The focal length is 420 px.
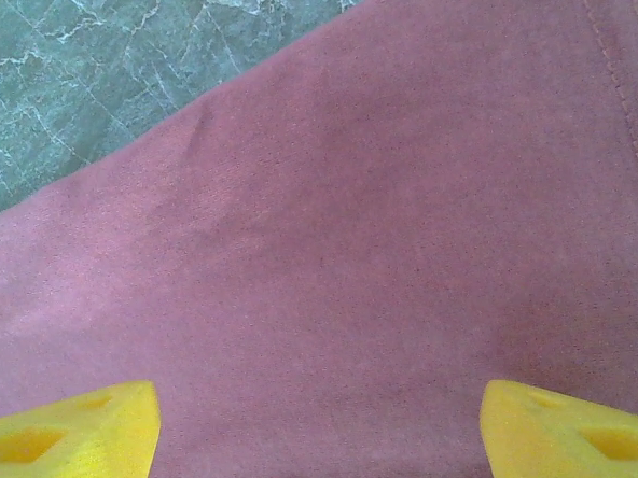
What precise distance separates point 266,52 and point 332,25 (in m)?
0.02

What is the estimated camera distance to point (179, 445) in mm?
147

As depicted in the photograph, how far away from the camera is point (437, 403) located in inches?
4.70

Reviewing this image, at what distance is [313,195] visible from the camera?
0.374ft

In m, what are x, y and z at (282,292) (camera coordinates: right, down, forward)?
(-0.011, 0.016, 0.123)

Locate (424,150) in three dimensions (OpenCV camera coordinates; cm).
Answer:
(2.6, -2.2, 10.4)

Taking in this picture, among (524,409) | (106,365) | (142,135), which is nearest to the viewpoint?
(524,409)

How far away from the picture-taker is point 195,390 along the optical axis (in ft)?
0.46

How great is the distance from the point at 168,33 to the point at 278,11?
32 mm

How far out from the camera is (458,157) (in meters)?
0.10

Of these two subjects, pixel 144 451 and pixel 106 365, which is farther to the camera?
pixel 106 365

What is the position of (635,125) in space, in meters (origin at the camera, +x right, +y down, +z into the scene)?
(0.070, -0.025, 0.092)

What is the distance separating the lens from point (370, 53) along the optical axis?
10.2cm

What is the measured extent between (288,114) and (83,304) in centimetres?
9.7

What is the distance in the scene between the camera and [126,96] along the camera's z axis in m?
0.12

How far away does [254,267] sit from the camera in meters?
0.12

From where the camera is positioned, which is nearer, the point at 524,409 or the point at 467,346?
the point at 524,409

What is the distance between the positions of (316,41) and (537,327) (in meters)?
0.09

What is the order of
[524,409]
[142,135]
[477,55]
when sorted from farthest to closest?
[142,135]
[477,55]
[524,409]

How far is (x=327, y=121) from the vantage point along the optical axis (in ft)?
0.36

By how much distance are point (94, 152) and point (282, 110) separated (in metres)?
0.06

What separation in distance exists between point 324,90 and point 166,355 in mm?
98

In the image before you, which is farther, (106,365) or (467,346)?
(106,365)
